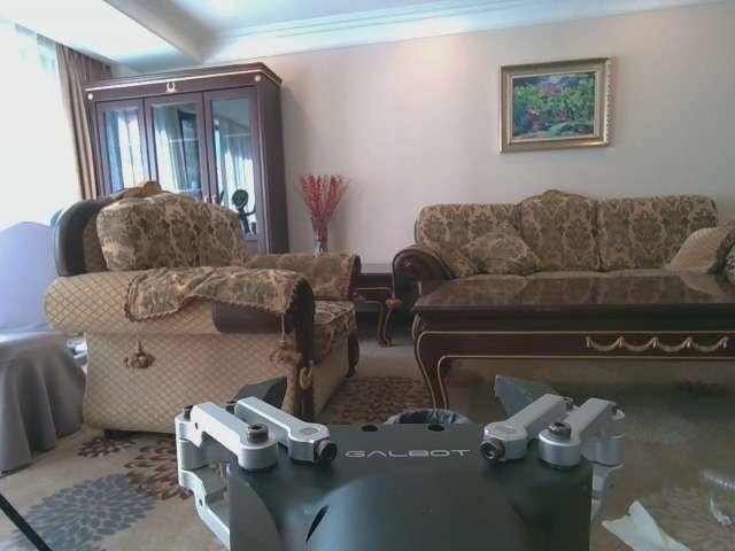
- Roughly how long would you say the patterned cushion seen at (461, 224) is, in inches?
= 29.4
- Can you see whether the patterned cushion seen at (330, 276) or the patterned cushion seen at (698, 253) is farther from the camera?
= patterned cushion seen at (698, 253)
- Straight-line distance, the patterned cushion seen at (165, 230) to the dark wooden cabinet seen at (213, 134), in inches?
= 78.6
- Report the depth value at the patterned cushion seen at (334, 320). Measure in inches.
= 75.0
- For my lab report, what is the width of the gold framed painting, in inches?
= 31.2
